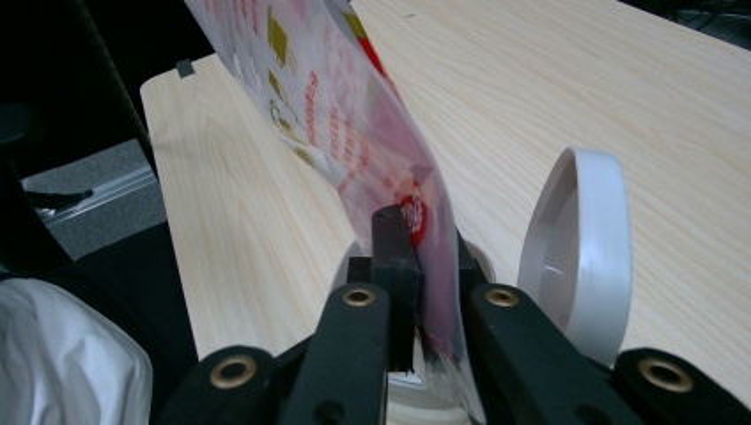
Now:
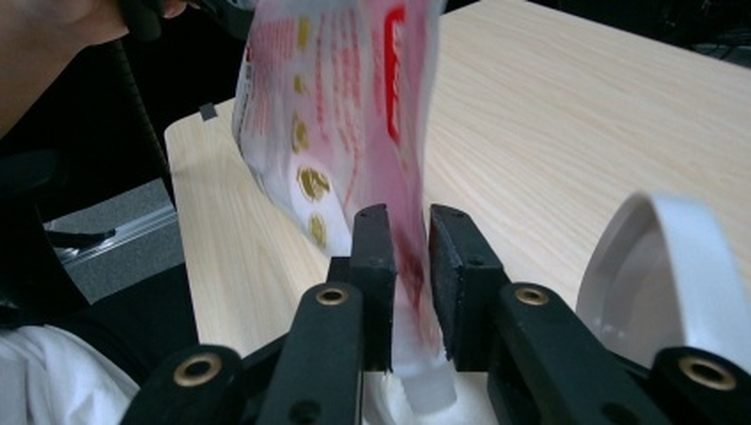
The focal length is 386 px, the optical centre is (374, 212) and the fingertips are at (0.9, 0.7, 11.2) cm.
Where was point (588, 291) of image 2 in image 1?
[533, 239]
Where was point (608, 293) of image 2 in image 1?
[549, 240]
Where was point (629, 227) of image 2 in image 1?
[563, 181]
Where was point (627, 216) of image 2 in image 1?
[561, 172]
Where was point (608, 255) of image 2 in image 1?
[548, 207]
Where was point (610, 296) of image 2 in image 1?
[550, 243]
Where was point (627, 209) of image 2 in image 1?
[561, 166]
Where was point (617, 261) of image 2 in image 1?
[555, 211]
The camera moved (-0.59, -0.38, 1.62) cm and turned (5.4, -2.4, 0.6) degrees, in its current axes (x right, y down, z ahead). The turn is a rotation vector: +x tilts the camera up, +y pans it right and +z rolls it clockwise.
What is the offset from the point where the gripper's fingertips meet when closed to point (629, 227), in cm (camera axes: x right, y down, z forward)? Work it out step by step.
Same point in image 1: (563, 181)
Lens distortion: small
With the camera's turn undone = (563, 181) rotated by (-5.4, 2.4, -0.6) degrees = (583, 215)
Parallax in x = 583 − 629 = -46 px
Pixels from centre = 583 − 374 = 209 px
Depth = (focal length × move right − pixels from centre × move ahead) ÷ parallax = (386 × (-0.59) − 209 × 1.62) ÷ (-46) = (-227.74 − 338.58) ÷ (-46) = -566.32 ÷ (-46) = 12.3 cm
Right of the camera = (x − centre x) × depth ÷ focal length = (629 − 374) × 12.3 ÷ 386 = 8.1 cm
Down from the camera = (y − centre y) × depth ÷ focal length = (227 − 212) × 12.3 ÷ 386 = 0.5 cm
Offset = (right, down, depth) − fingertips = (8.1, 0.5, 12.3) − (0.9, 0.7, 11.2) = (7.2, -0.2, 1.1) cm
Would the fingertips close on that exact spot? no
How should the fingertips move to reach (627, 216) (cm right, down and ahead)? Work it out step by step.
Same point in image 1: (561, 172)
Lens distortion: small
With the camera's turn undone = (561, 172) rotated by (-5.4, 2.4, -0.6) degrees = (580, 206)
Parallax in x = 580 − 627 = -47 px
Pixels from centre = 580 − 374 = 206 px
Depth = (focal length × move right − pixels from centre × move ahead) ÷ parallax = (386 × (-0.59) − 206 × 1.62) ÷ (-47) = (-227.74 − 333.72) ÷ (-47) = -561.46 ÷ (-47) = 11.9 cm
Right of the camera = (x − centre x) × depth ÷ focal length = (627 − 374) × 11.9 ÷ 386 = 7.8 cm
Down from the camera = (y − centre y) × depth ÷ focal length = (216 − 212) × 11.9 ÷ 386 = 0.1 cm
Offset = (right, down, depth) − fingertips = (7.8, 0.1, 11.9) − (0.9, 0.7, 11.2) = (6.9, -0.6, 0.7) cm
Would the fingertips close on that exact spot? no
